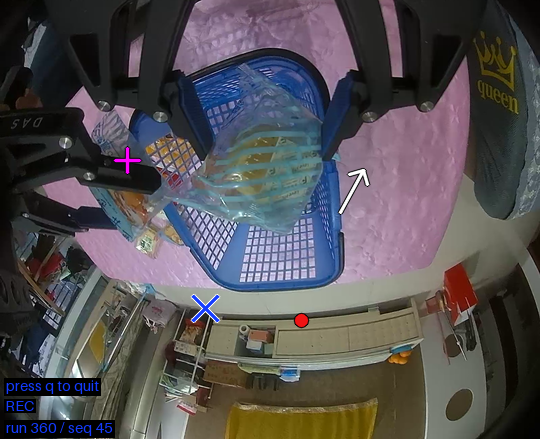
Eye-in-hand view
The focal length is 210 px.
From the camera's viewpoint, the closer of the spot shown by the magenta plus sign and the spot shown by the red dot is the spot shown by the magenta plus sign.
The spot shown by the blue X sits one hundred sixty-five centimetres from the camera.
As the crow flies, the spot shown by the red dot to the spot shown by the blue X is eighty-five centimetres.
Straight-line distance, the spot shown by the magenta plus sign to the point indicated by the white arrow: thirty centimetres.
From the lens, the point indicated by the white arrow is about twenty-nine centimetres away.
